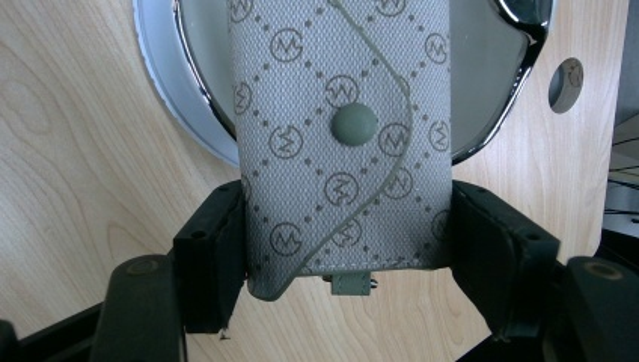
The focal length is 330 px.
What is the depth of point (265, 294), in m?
0.081
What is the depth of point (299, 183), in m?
0.076
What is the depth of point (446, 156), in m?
0.080
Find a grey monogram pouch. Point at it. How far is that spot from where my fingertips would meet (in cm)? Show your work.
Where the fingertips would meet: at (344, 199), depth ≈ 11.2 cm
Grey monogram pouch: at (342, 136), depth ≈ 7.4 cm
Ahead = object depth - fingertip depth = 7.4 - 11.2 = -3.8 cm
Right of the fingertips ≈ -0.3 cm
Down from the fingertips ≈ -1.6 cm
Total distance = sqrt(ahead^2 + right^2 + down^2) = sqrt((-3.8)^2 + (-0.3)^2 + (-1.6)^2) = 4.1 cm
